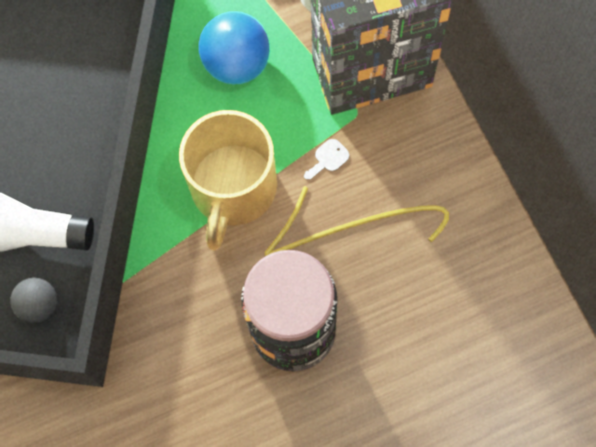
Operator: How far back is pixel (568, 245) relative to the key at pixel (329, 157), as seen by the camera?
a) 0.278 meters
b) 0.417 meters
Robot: b
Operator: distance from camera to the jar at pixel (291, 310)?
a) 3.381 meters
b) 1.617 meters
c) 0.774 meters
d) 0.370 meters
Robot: c
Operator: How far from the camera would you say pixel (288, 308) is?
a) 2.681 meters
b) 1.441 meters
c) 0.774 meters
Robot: c
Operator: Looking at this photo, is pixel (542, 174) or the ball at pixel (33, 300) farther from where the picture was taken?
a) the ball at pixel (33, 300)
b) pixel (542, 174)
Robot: b
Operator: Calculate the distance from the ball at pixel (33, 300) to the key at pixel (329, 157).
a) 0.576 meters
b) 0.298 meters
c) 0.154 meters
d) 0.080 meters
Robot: b
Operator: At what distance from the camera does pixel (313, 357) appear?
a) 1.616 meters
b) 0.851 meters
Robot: b
